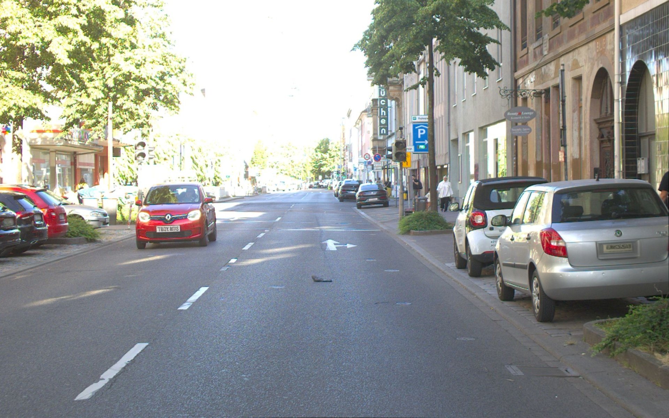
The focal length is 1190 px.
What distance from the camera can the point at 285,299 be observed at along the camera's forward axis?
15300mm

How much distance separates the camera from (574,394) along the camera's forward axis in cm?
890

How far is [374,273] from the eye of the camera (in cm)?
1945

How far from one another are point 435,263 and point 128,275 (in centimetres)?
601

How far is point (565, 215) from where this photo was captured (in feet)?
41.2

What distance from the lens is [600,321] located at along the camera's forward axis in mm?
12865

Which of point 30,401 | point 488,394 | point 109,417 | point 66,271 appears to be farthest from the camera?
point 66,271

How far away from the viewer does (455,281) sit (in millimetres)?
18188

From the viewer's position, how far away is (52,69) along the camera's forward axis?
31863mm

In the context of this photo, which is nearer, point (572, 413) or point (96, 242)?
point (572, 413)

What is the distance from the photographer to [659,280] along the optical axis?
12.3 metres

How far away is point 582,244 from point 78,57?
18.0 m

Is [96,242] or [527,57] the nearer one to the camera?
[96,242]

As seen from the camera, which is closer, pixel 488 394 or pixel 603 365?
pixel 488 394

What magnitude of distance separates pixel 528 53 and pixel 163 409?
31425mm

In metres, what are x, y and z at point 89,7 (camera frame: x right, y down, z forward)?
(-5.88, -4.76, 28.92)

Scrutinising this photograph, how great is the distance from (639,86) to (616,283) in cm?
1305

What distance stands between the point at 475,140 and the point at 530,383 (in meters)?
42.2

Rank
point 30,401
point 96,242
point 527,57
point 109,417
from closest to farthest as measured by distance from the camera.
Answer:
point 109,417 < point 30,401 < point 96,242 < point 527,57

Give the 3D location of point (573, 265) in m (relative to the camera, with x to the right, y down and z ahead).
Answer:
(2.50, 0.63, 12.37)

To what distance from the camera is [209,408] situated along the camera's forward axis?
26.3 feet

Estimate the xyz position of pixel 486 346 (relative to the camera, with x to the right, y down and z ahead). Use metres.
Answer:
(1.47, 1.34, 11.33)

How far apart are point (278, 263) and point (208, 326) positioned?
910cm
